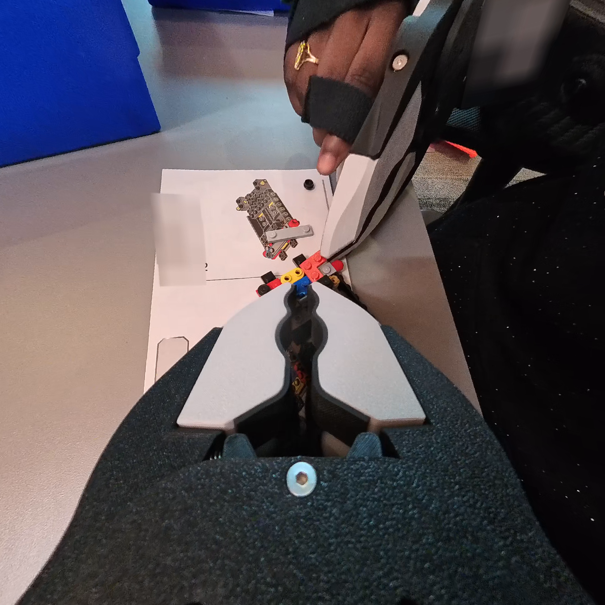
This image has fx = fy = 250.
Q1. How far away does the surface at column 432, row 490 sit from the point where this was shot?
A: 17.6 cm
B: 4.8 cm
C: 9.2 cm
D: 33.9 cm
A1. B

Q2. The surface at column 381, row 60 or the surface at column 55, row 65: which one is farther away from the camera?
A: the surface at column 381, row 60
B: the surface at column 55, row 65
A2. B

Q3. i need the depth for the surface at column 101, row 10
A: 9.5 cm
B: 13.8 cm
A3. B

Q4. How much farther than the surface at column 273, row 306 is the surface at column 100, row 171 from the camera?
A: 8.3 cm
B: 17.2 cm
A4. A

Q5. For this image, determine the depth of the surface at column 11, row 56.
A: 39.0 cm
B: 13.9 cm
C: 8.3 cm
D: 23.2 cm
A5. B

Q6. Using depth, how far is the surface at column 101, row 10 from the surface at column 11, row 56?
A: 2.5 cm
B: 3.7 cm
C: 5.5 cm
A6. C

